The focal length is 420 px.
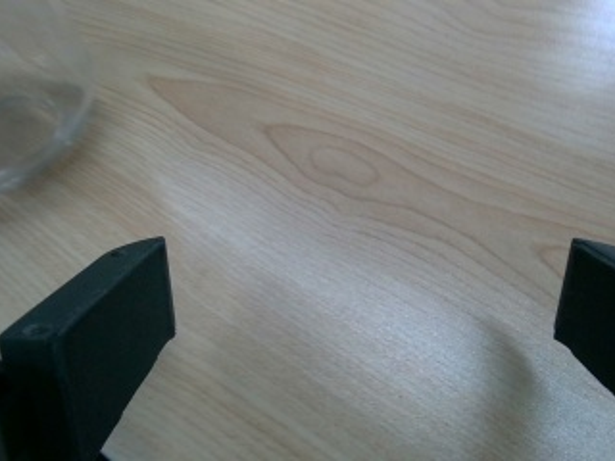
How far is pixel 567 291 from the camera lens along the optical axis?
81mm

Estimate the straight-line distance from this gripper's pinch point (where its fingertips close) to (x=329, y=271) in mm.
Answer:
12

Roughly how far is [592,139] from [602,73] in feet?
0.125

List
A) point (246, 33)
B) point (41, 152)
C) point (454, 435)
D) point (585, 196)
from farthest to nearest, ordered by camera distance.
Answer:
point (246, 33) > point (41, 152) > point (585, 196) > point (454, 435)

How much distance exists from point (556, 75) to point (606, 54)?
1.09 inches

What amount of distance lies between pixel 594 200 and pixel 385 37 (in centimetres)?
10.5

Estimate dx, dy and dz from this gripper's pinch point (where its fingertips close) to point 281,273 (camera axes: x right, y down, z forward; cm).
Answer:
(-2.1, 0.6, 0.9)

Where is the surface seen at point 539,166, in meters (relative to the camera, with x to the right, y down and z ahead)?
(0.078, -0.022, 0.136)

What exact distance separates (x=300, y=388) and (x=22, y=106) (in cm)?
15.1

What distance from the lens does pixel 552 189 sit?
13.1cm

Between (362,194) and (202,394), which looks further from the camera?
(362,194)

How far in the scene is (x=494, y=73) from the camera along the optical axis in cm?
16.1

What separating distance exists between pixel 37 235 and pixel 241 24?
0.120 metres

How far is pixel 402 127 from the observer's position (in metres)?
0.148

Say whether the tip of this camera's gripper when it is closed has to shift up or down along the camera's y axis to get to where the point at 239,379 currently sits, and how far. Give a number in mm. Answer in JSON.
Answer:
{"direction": "down", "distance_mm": 31}

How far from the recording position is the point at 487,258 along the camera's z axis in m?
0.119

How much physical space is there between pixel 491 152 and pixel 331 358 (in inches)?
3.49

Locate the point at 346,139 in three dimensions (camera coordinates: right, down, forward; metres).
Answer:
(0.014, -0.032, 0.147)

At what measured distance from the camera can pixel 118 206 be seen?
0.448ft

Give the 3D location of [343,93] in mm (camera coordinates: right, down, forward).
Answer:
(14, -52, 159)

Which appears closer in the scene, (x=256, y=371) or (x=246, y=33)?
(x=256, y=371)

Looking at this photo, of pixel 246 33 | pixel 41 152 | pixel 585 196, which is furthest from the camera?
pixel 246 33

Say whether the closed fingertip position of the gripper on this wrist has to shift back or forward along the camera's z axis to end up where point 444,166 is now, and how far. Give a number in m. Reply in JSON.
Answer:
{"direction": "forward", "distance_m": 0.026}

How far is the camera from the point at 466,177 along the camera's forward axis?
13.5 centimetres

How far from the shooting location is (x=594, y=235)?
122mm

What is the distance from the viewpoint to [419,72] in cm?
16.4

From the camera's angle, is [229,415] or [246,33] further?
[246,33]
